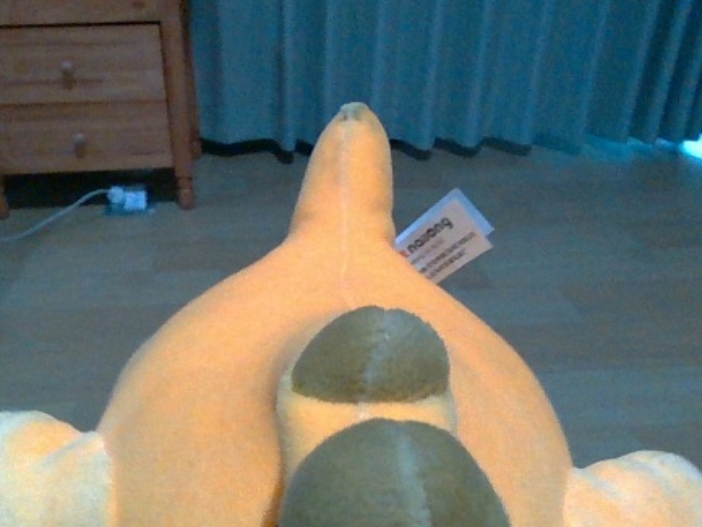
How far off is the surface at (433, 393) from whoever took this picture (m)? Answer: Around 0.079 m
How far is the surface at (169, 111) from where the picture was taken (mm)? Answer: Around 1372 mm
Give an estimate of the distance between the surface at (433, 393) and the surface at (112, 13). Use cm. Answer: Around 138.1 cm
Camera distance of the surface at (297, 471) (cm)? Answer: Around 7.2 cm
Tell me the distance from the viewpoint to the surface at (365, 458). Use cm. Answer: Around 6.5 cm
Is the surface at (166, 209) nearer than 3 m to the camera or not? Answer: Yes
